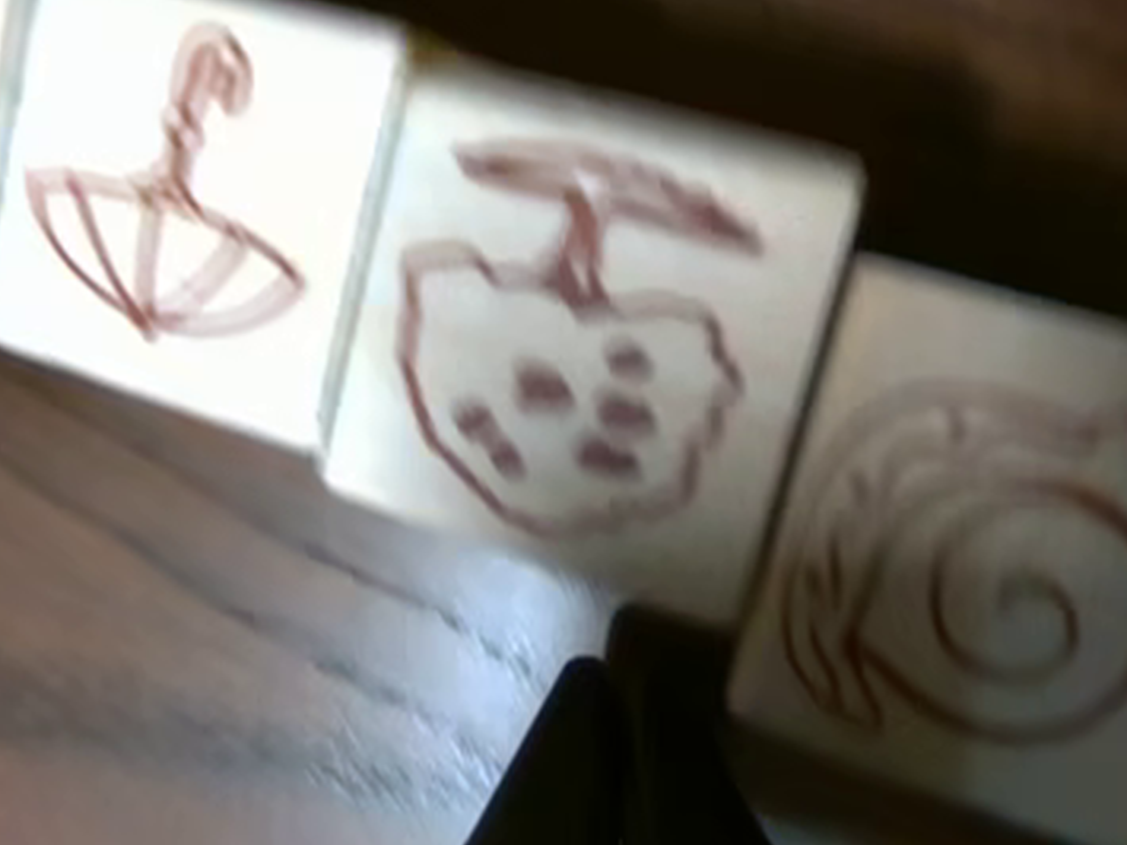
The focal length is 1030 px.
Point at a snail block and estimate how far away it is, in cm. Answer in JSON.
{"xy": [1071, 497], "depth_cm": 5.9}
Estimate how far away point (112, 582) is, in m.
0.112
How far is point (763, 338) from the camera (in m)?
0.063
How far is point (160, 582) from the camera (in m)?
0.111
